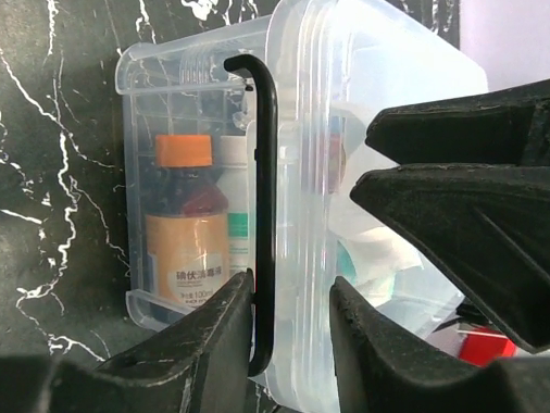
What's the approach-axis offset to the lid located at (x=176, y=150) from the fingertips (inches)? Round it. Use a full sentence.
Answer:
Depth-wise, along the approach, the lid located at (x=176, y=150) lies in front of the fingers by 3 inches.
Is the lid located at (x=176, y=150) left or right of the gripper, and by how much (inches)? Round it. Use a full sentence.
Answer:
The left/right displacement of the lid located at (x=176, y=150) relative to the tool tip is 2 inches left.
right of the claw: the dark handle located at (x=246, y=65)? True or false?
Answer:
false
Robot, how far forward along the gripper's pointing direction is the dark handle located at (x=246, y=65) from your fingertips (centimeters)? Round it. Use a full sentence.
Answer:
Looking down the gripper's axis, the fingertips are behind the dark handle located at (x=246, y=65) by 5 centimeters.
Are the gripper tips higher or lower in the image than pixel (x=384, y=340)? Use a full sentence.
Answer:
In the image, the gripper tips appear higher than pixel (x=384, y=340).
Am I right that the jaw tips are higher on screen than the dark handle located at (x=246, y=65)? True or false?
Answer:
False.
